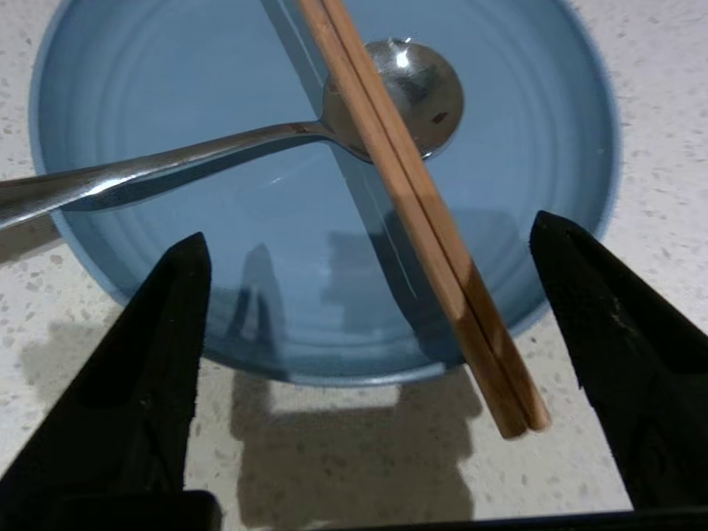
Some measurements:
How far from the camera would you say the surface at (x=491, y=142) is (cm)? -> 18.9cm, roughly.
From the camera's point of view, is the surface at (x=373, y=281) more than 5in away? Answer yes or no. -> Yes
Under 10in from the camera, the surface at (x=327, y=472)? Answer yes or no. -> Yes
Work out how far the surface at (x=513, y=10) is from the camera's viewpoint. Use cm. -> It's 19.9cm away.
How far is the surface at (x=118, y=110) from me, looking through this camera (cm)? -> 17.9cm or so.
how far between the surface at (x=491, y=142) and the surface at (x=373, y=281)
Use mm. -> Roughly 68mm.
